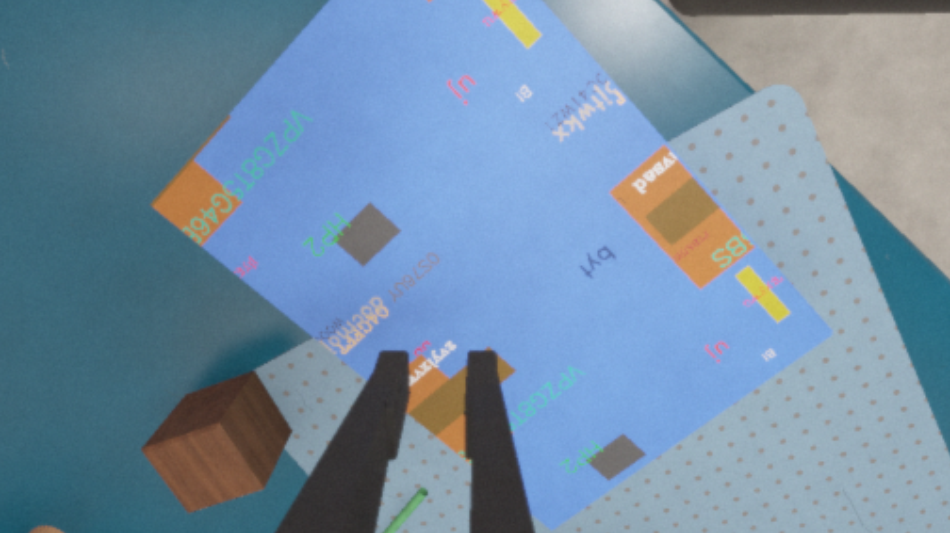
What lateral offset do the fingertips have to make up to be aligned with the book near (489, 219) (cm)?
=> Right: 1.2 cm.
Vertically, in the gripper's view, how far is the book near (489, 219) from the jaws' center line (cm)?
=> Up: 1.4 cm.
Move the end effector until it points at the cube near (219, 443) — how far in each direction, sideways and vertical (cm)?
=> Left: 8.8 cm / down: 7.2 cm.
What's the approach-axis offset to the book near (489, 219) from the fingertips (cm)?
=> 6.6 cm.
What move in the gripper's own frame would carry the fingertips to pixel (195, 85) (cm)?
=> Left: 9.2 cm / up: 5.5 cm / forward: 9.3 cm.
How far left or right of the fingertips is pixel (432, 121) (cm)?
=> Left: 0.6 cm.
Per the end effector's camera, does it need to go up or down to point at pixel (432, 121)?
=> Up.
